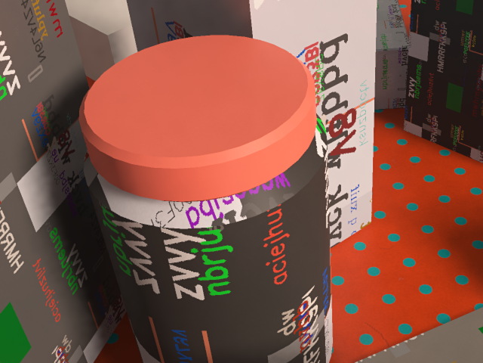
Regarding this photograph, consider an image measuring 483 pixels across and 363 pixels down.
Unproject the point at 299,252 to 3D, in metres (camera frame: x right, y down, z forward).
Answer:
(0.017, 0.021, 0.205)

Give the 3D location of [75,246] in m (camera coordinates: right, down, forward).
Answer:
(-0.060, 0.023, 0.252)

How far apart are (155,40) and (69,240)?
9.5 cm

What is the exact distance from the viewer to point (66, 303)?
0.828 feet

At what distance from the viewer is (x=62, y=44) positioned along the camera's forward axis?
22.5 cm

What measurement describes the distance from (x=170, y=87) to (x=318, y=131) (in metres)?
0.046

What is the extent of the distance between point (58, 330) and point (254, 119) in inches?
4.68

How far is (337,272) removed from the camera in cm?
30.3

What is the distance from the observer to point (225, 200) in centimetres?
18.4

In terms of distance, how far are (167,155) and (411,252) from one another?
0.166 m

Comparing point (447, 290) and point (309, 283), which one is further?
point (447, 290)

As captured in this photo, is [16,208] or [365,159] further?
[365,159]

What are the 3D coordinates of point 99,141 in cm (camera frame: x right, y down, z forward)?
(-3.8, -1.1, 18.5)

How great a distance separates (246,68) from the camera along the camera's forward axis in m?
0.206

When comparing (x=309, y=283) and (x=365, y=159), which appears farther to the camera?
(x=365, y=159)

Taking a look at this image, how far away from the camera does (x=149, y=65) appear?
213 millimetres

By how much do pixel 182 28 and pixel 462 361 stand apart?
16.5cm

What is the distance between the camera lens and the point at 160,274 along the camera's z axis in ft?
0.652

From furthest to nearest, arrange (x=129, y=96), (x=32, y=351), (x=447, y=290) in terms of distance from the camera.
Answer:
(x=447, y=290) > (x=32, y=351) > (x=129, y=96)

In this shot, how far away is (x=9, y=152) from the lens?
0.210 m

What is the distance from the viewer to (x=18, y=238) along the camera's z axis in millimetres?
221

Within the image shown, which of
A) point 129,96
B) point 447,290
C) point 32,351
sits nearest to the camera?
point 129,96

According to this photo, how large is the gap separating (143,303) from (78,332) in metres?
0.061
